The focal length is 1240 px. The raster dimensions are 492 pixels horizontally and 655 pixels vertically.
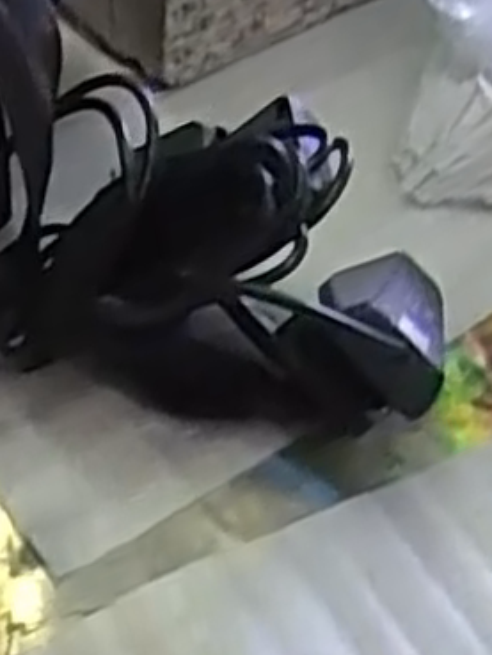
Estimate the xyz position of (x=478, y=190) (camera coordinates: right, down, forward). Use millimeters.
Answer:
(78, -46, 425)

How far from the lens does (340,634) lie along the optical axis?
323mm

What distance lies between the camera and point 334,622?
0.325m

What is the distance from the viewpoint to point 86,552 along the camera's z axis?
331mm

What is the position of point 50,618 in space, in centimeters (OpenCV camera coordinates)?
(-5.1, 7.6, 32.1)

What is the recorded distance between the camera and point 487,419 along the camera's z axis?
14.90 inches

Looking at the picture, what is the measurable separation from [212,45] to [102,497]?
189 mm

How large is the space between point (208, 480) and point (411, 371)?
0.070m

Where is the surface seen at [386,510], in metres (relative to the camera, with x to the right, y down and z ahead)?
(0.038, 0.050, 0.345)

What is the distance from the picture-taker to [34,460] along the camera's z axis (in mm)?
347

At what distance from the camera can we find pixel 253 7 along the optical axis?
0.452 meters

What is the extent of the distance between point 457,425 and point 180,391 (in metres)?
0.083

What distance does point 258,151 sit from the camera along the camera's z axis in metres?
0.305

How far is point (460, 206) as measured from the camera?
0.427 m

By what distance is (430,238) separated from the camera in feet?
1.384

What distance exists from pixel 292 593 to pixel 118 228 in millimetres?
106

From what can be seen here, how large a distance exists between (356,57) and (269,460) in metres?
0.188
